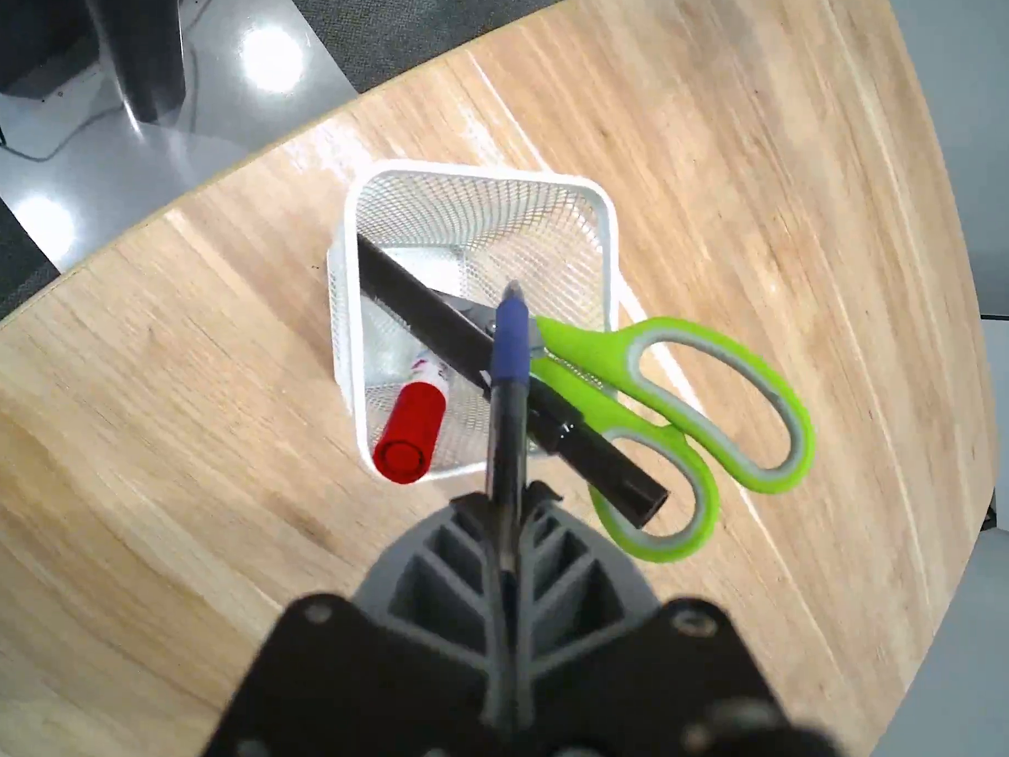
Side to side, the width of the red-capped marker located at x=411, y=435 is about 1.6 centimetres.
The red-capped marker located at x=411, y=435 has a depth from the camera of 15.6 centimetres.
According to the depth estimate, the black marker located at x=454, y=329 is 19.2 centimetres from the camera.
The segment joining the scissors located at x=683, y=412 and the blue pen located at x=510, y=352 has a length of 6.3 centimetres.
